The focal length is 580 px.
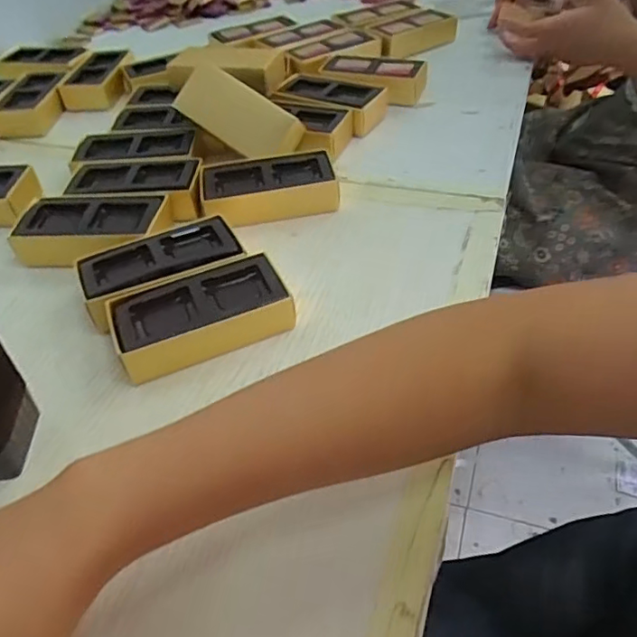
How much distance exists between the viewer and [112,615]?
0.905 ft

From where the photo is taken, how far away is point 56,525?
0.21 m

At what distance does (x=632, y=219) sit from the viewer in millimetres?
738

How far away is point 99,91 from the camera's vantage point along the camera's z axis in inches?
26.36

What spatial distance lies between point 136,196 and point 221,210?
0.240 ft

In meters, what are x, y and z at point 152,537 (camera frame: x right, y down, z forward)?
(-0.063, 0.083, 0.222)

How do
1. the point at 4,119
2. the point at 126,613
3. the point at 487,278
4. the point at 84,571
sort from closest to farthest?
1. the point at 84,571
2. the point at 126,613
3. the point at 487,278
4. the point at 4,119

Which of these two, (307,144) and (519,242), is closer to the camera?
(307,144)

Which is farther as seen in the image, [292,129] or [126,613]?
[292,129]

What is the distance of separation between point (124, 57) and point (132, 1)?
0.32m

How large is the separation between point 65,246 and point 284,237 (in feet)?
0.57

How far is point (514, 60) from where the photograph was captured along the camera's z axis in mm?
698

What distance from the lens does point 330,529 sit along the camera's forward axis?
300 mm

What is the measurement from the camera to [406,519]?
0.981 feet

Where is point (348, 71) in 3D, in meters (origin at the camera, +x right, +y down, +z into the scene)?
(0.033, -0.276, 0.637)

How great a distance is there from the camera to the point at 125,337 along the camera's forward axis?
0.37 metres

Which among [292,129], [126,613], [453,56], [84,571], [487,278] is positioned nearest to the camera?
[84,571]

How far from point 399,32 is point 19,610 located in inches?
28.87

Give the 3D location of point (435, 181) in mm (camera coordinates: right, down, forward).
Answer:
(106, -124, 516)

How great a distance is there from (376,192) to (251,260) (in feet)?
0.52

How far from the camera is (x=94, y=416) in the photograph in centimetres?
36.3

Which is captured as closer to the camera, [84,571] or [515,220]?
[84,571]

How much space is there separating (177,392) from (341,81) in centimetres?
41.1
